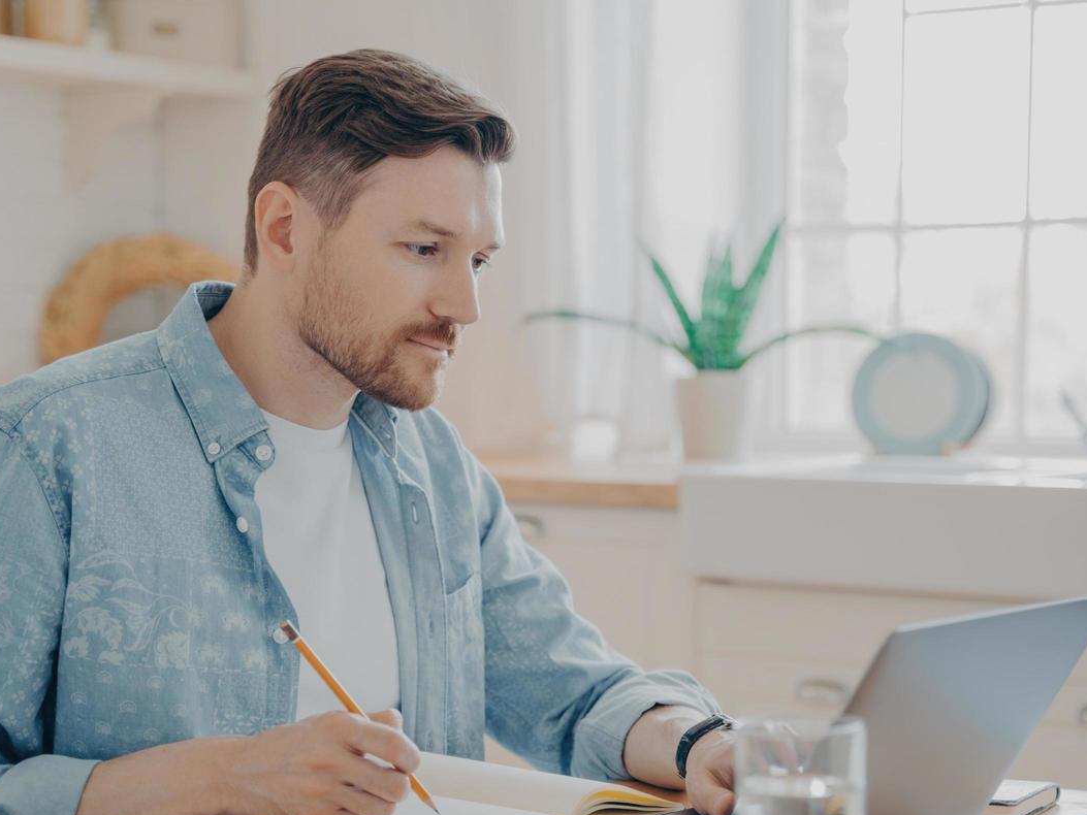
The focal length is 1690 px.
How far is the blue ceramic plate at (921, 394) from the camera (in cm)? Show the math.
Endpoints: (850, 394), (992, 394)
Real span ≈ 24.9 cm
Apparent span = 992 - 850 = 142 px
Distance = focal length · real span / apparent span = 1690 · 24.9 / 142 = 296.3 cm
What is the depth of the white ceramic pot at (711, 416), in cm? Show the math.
Endpoints: (711, 371), (711, 461)
Real span ≈ 15.9 cm
Apparent span = 461 - 371 = 90 px
Distance = focal length · real span / apparent span = 1690 · 15.9 / 90 = 298.6 cm
